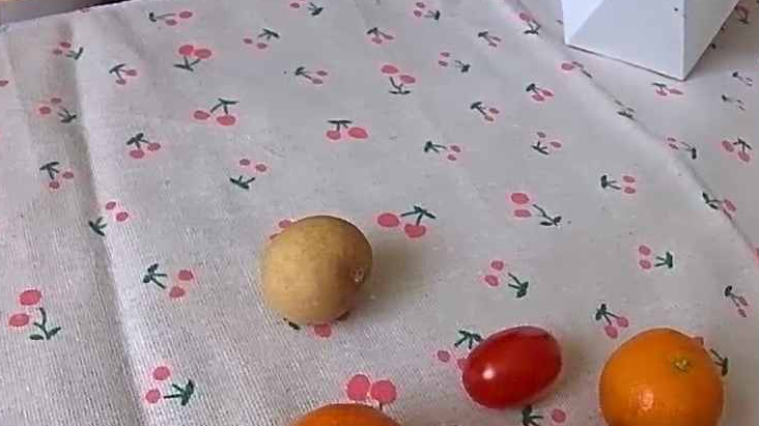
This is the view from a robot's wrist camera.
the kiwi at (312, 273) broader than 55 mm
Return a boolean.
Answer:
False
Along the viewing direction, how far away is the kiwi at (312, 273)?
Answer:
Approximately 186 mm.
